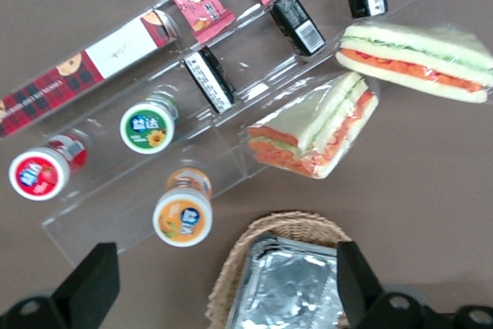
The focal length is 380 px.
In terms of distance to the camera, which is greater: the sandwich @ x=303, y=139 or the small dark packet @ x=291, y=17?
Answer:
small dark packet
How long is it, the sandwich @ x=303, y=139 in cm?
Answer:
14.7
